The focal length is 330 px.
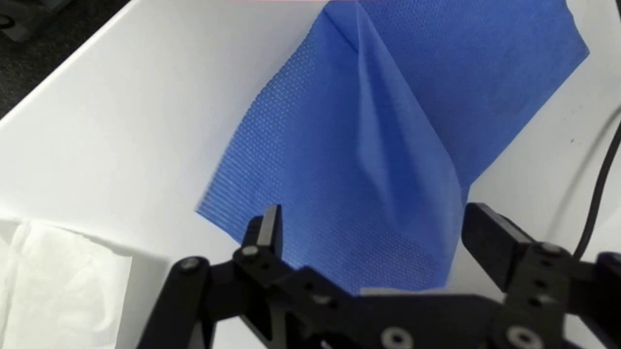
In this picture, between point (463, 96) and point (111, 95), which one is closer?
point (111, 95)

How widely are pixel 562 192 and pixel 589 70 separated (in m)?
0.149

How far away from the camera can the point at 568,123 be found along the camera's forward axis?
0.388 m

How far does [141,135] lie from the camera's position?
0.257 meters

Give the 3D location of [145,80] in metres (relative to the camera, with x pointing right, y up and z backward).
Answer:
(-0.119, 0.070, -0.246)

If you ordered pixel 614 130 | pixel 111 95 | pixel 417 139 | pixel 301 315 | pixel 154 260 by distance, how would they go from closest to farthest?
1. pixel 301 315
2. pixel 111 95
3. pixel 154 260
4. pixel 417 139
5. pixel 614 130

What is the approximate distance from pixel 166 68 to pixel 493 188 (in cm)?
36.4

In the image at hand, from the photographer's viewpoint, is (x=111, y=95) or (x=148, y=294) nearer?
(x=111, y=95)

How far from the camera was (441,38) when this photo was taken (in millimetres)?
301

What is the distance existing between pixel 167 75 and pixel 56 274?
0.572 feet

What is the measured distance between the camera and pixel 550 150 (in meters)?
0.393

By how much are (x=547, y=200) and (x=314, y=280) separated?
17.49 inches

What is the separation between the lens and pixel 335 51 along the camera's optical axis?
0.901 feet

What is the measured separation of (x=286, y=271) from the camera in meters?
0.103

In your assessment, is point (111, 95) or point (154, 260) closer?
point (111, 95)

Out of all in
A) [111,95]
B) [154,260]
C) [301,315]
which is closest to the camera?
[301,315]

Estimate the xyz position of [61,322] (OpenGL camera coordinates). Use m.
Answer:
(-0.198, -0.121, -0.269)

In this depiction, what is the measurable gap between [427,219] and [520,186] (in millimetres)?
145

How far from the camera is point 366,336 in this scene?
2.89 inches

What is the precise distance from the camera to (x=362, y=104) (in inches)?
11.66

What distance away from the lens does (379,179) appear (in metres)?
0.321

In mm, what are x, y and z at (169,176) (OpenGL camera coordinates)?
(-112, -2, -273)

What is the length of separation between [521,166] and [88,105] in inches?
17.18
